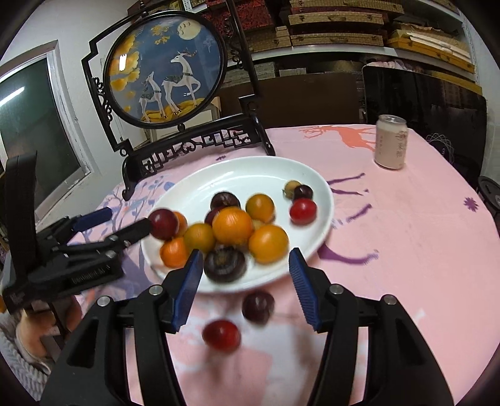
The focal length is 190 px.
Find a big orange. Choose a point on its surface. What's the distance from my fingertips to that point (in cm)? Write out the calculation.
Where the fingertips would meet: pixel (249, 256), depth ≈ 12.9 cm
Big orange: pixel (233, 225), depth ≈ 18.0 cm
Forward = object depth - fingertip depth = 18.0 - 12.9 = 5.1 cm
Right of the fingertips ≈ -1.5 cm
Down from the fingertips ≈ -1.6 cm
Straight-line distance = √(forward² + right² + down²) = √(5.1² + (-1.5)² + (-1.6)²) = 5.6 cm
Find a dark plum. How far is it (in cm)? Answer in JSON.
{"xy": [258, 306], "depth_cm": 14.1}
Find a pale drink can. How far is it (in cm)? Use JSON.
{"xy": [391, 142], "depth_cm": 24.4}
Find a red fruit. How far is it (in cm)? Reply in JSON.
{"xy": [222, 336], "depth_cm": 12.3}
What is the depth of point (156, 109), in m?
0.377
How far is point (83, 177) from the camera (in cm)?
96.3
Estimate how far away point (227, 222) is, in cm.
18.1
